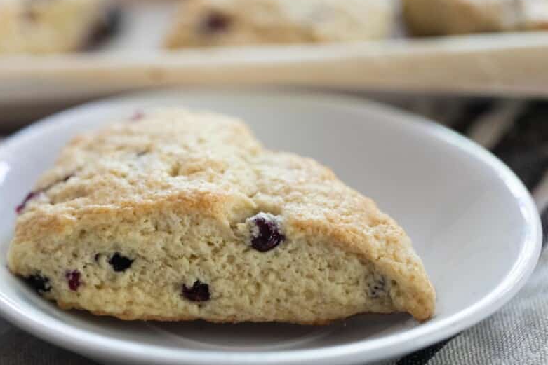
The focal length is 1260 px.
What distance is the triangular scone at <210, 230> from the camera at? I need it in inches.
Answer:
13 in
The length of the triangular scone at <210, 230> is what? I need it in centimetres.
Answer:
10 cm
